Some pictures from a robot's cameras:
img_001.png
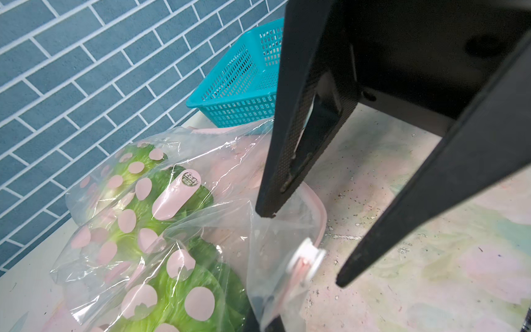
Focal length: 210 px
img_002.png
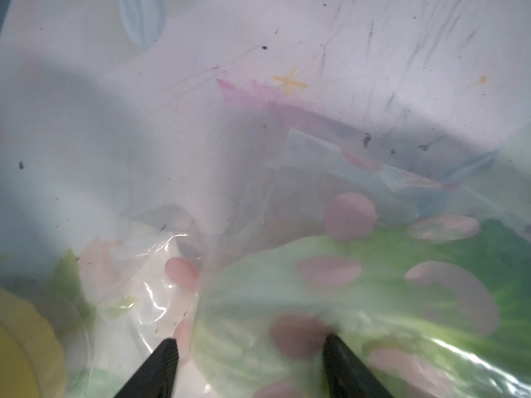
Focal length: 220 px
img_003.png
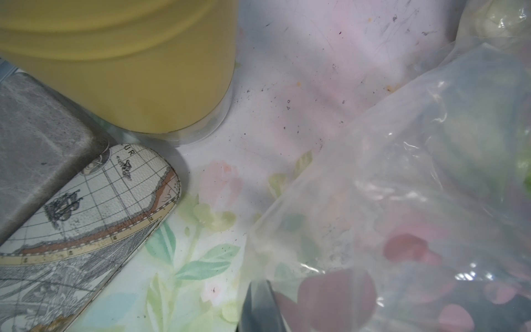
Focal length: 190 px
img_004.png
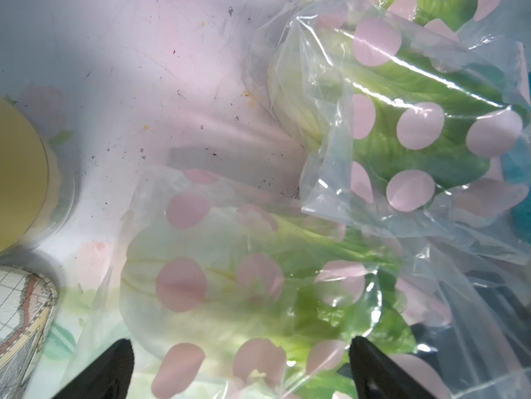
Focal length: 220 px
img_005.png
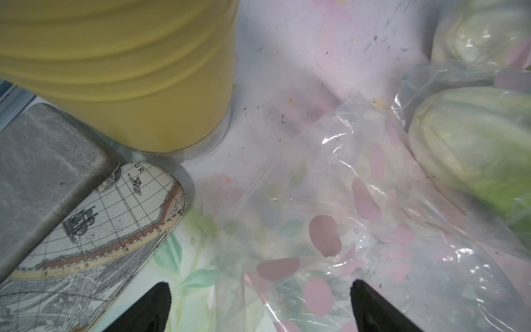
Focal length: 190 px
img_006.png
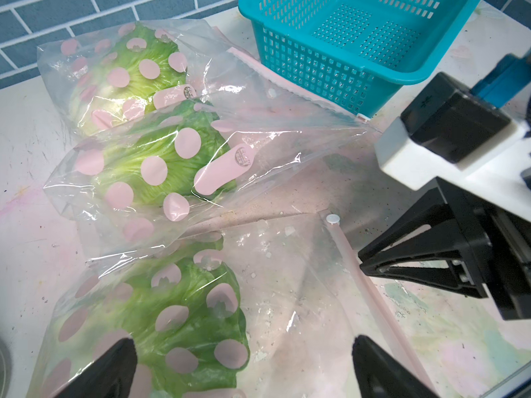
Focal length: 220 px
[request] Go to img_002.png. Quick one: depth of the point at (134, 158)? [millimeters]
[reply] Roughly 146 mm
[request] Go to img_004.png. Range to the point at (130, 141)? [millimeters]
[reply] Roughly 195 mm
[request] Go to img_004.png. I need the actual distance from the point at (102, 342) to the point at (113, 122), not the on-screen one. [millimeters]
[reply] Roughly 182 mm
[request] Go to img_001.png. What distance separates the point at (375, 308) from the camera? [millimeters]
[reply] Roughly 192 mm
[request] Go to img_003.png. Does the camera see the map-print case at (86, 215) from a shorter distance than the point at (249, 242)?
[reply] Yes
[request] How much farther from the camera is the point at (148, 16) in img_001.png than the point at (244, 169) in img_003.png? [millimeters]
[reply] 337 mm
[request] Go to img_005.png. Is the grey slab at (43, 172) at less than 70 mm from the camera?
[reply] No
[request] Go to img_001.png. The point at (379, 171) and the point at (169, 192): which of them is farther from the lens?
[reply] The point at (379, 171)
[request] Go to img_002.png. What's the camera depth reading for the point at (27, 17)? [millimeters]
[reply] Roughly 136 mm
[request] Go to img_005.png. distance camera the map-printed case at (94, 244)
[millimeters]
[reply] Roughly 130 mm
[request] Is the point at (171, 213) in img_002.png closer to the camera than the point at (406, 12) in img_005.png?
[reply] Yes
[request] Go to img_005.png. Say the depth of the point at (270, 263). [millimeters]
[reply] Roughly 180 mm
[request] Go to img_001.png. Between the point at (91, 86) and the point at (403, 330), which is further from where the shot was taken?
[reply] The point at (91, 86)
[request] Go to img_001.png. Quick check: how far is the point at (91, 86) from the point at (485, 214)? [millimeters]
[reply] Roughly 703 mm
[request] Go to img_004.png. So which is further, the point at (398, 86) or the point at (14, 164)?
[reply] The point at (398, 86)
